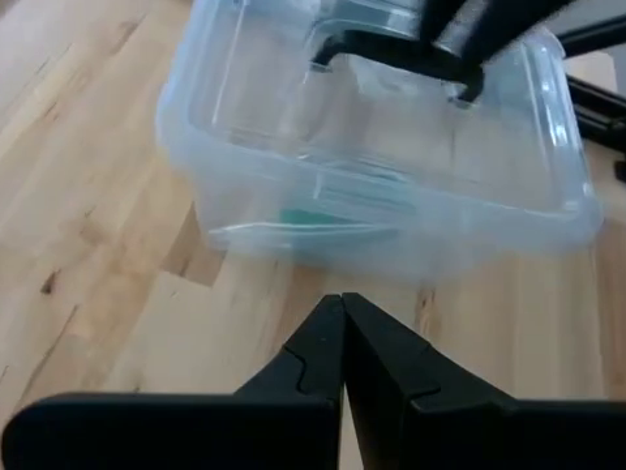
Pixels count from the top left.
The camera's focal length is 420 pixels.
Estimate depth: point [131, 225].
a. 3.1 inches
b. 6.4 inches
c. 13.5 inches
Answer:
c
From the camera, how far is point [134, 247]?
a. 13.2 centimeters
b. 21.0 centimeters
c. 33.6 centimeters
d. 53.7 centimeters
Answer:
c
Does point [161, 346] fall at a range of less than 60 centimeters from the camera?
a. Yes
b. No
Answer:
a
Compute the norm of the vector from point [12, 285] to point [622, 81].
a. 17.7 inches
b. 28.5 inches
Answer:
b
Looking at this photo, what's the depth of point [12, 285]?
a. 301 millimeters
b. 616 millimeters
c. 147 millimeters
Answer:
a
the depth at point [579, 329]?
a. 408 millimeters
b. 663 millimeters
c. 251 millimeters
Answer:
a
